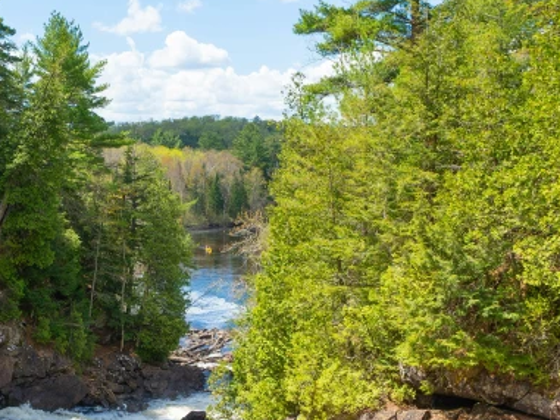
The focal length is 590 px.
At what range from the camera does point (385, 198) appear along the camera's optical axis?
15.7 meters

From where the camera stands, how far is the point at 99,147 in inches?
1365

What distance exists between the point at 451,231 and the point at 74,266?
751 inches

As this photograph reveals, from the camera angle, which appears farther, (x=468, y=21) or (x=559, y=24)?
(x=468, y=21)

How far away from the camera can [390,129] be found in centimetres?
1561

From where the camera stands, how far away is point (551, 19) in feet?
45.8

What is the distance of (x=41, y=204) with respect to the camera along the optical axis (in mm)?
23132

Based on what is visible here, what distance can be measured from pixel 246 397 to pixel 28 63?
17.9m

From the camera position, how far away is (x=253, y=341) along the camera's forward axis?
61.1 ft

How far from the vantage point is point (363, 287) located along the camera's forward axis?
53.1 ft

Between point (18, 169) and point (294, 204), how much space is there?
40.4 feet

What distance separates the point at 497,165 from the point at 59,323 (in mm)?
19040

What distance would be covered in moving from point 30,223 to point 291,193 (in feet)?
36.9

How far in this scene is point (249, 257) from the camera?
24992mm

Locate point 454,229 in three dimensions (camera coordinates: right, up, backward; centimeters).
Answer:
(363, -41, -1318)

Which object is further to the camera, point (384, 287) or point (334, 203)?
point (334, 203)

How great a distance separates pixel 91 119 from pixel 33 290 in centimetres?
1043

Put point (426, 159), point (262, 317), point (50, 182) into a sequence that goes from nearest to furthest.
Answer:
point (426, 159), point (262, 317), point (50, 182)

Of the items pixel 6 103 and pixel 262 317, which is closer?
pixel 262 317

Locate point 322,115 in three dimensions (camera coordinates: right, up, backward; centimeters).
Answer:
(121, 286, -1802)

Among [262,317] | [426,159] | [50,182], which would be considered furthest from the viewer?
[50,182]

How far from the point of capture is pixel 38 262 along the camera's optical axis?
77.9 ft

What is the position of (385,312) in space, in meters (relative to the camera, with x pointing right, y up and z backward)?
(2.43, -2.41, -14.49)
